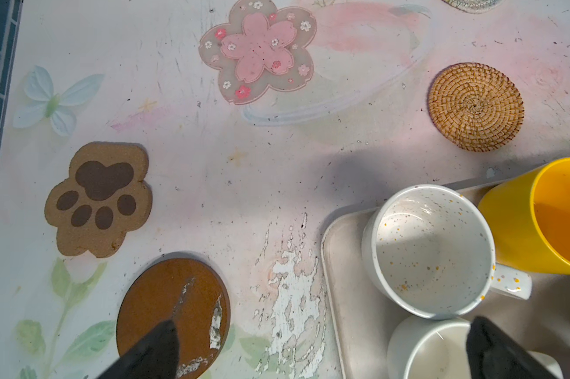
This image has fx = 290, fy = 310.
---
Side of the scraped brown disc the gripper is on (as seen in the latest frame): right
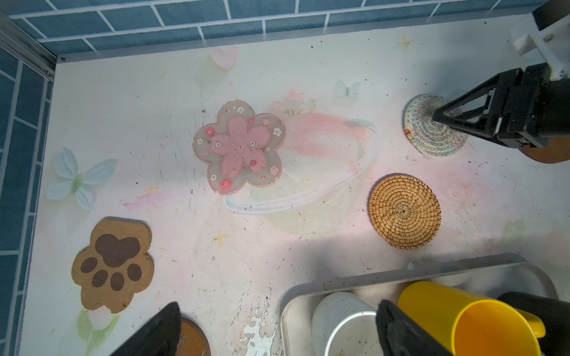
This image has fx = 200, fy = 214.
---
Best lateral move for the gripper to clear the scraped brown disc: right.
